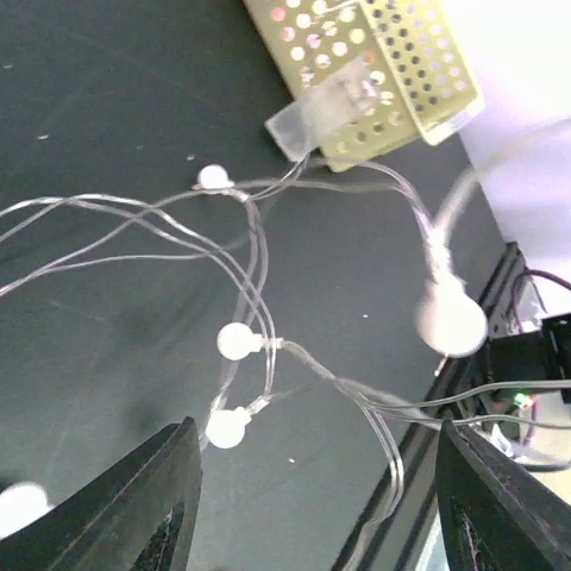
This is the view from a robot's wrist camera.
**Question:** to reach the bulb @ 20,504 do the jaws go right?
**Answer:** No

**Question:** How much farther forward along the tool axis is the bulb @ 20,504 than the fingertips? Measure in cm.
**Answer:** 3.9 centimetres

